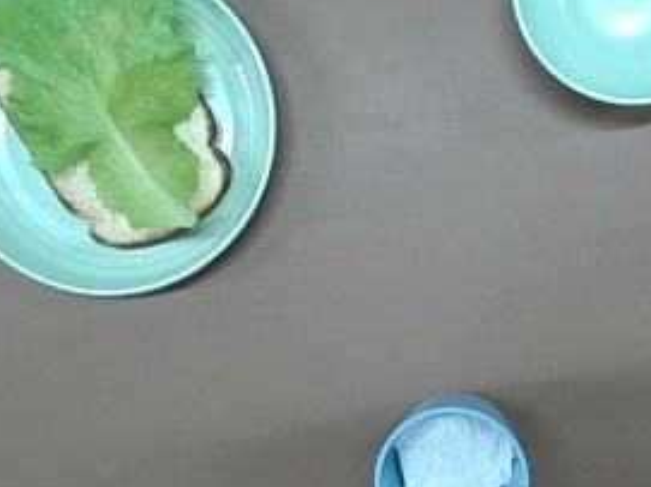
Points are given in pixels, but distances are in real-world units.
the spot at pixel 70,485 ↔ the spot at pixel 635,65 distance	43.2 cm
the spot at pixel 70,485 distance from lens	60.9 cm
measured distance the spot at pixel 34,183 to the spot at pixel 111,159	6.5 cm
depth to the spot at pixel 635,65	53.1 cm
